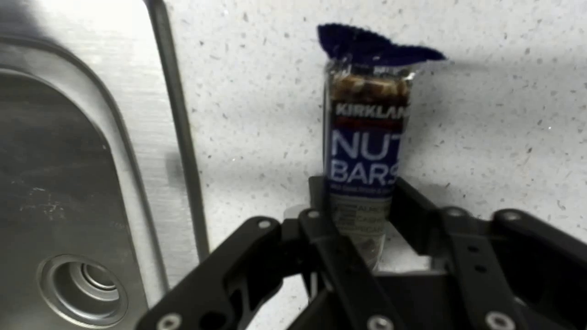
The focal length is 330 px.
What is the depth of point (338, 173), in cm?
14.0
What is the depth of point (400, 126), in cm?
12.8
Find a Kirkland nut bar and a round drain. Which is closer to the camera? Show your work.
Kirkland nut bar: pixel (369, 67), depth ≈ 12.3 cm
Round drain: pixel (82, 290), depth ≈ 44.0 cm
Comparison: 12.3 < 44.0
Answer: Kirkland nut bar
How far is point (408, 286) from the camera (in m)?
0.091
